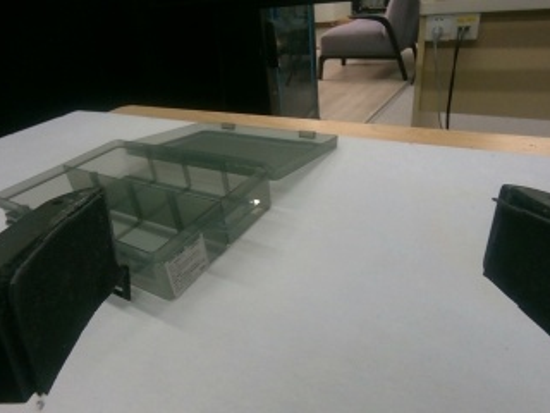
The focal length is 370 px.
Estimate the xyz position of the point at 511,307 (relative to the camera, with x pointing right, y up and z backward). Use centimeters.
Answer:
(12.9, -5.5, -20.4)

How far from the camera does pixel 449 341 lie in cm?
19.0

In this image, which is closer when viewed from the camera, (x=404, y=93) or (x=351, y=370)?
(x=351, y=370)

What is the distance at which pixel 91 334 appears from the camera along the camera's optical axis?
8.79 inches

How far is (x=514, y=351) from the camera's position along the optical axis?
7.10 inches

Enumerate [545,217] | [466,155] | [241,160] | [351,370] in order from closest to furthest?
[545,217] < [351,370] < [241,160] < [466,155]

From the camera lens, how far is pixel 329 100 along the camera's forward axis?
3.061 m

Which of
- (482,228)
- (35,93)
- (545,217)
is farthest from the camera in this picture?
(35,93)

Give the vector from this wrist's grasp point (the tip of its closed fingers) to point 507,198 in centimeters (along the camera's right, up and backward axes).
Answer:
(4.0, 0.8, 3.5)

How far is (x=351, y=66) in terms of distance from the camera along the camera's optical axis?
413.3 centimetres

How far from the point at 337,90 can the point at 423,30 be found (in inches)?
78.30

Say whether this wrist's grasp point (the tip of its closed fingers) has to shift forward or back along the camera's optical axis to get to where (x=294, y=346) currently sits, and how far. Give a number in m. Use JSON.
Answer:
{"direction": "forward", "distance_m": 0.087}

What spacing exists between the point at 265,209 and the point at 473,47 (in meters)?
1.318

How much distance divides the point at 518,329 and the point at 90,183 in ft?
1.124

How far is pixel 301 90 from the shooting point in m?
2.073

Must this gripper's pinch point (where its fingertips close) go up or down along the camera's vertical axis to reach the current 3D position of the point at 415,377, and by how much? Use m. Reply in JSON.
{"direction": "down", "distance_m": 0.074}

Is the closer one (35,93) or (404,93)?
(35,93)

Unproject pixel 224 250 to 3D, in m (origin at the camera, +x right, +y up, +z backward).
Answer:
(-0.038, -0.032, -0.277)

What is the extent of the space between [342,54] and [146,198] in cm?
314.5

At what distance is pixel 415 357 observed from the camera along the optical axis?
185 mm

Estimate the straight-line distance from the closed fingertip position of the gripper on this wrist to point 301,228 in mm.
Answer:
183

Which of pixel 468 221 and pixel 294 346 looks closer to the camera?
pixel 294 346

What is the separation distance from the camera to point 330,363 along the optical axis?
188 mm

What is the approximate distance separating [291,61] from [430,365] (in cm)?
189.5

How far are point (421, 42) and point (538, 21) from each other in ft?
1.180

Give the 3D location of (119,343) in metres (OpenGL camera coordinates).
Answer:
(-0.090, -0.079, -0.215)

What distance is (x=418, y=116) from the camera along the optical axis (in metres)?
1.527
